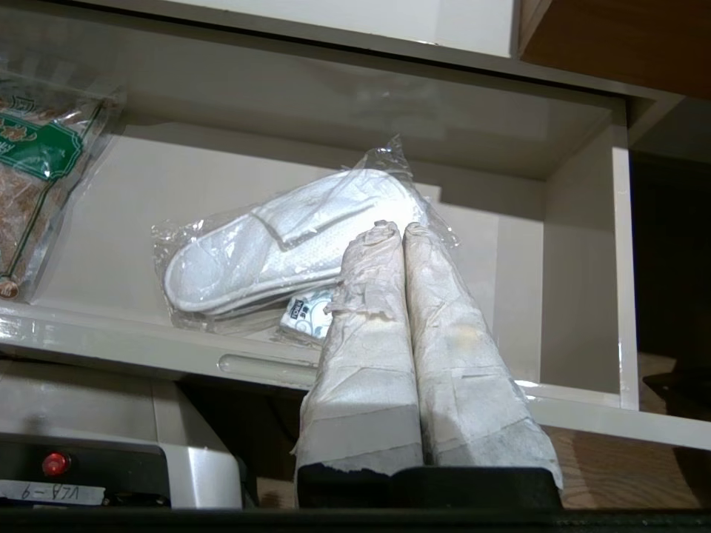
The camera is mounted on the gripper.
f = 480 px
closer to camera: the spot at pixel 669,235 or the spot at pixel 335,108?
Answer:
spot at pixel 335,108
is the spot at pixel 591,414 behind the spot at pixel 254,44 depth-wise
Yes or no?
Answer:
no
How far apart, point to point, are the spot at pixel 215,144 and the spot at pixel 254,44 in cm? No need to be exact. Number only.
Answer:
13
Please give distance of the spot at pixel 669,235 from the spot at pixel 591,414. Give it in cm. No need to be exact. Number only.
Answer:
91
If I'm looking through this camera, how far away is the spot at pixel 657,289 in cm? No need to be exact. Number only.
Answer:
98
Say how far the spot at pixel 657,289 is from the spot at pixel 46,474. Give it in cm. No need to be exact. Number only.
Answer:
110
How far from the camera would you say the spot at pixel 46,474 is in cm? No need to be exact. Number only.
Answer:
55
